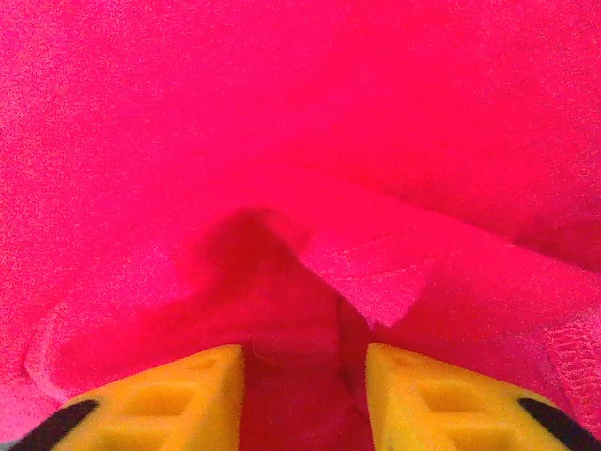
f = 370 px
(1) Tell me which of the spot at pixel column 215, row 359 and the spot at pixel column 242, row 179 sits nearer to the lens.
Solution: spot at pixel column 215, row 359
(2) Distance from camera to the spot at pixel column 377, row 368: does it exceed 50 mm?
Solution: Yep.
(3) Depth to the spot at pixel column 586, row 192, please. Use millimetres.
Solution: 90
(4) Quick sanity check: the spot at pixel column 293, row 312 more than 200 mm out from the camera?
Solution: Nope.
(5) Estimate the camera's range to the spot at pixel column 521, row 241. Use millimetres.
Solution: 95
